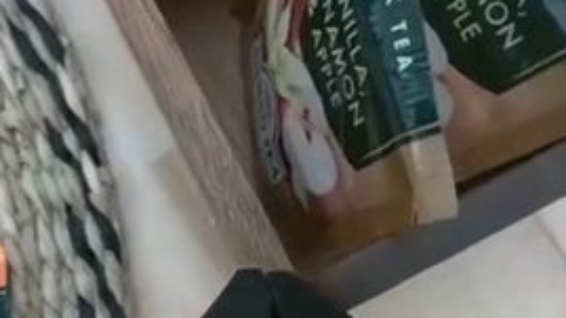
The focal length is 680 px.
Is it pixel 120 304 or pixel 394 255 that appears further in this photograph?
pixel 120 304

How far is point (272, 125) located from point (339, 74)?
0.026m

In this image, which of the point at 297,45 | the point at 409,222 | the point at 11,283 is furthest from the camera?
the point at 11,283

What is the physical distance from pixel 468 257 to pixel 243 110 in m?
0.065

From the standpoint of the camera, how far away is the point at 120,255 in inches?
6.40

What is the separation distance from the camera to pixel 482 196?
121 millimetres

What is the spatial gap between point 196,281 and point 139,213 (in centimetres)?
2.2

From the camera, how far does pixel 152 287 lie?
0.537ft

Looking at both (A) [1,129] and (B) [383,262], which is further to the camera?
(A) [1,129]

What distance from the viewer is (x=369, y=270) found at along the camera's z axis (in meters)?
0.122

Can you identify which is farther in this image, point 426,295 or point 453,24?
point 426,295

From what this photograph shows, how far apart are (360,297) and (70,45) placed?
3.95 inches

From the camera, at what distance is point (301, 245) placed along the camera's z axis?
0.132 meters

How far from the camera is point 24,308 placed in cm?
15.5

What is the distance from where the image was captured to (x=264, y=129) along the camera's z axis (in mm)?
141

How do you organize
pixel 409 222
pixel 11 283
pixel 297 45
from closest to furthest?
pixel 409 222 < pixel 297 45 < pixel 11 283

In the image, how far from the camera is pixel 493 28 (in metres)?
0.116

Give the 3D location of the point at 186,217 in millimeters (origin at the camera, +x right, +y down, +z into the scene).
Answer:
(-24, 15, 168)

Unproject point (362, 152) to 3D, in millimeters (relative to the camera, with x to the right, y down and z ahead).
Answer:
(12, -1, 110)

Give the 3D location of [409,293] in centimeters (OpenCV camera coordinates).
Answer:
(3.0, 3.3, 16.9)

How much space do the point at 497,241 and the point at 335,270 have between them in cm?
6.8

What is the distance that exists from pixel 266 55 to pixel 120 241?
0.200 ft

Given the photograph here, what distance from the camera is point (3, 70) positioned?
16.8 centimetres
